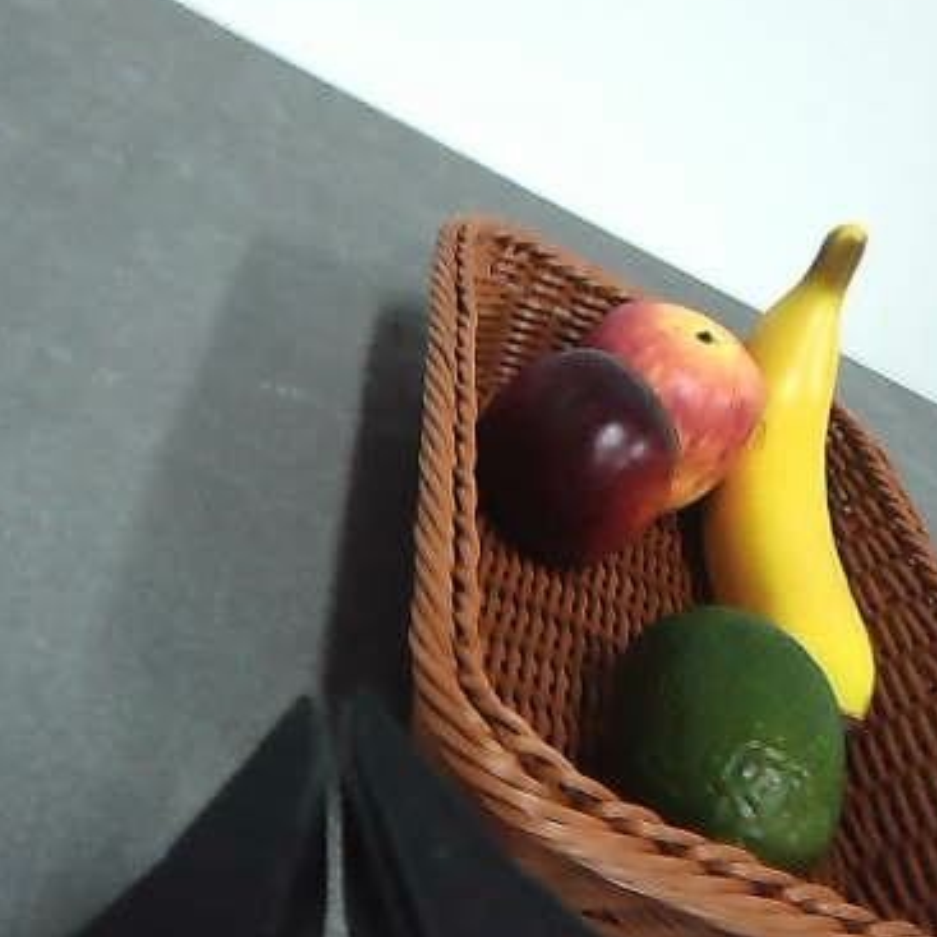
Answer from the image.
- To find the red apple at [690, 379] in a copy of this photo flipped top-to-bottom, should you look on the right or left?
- right
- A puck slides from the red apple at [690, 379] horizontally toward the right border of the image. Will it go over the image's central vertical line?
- no
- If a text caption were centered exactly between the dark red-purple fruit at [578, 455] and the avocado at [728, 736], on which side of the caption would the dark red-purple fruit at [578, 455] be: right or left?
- left
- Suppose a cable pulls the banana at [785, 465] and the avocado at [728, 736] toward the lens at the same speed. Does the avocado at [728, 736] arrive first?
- yes
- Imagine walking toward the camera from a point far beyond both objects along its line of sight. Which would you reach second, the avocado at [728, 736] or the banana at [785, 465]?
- the avocado
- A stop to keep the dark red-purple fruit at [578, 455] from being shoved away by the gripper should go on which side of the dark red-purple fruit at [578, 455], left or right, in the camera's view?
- right
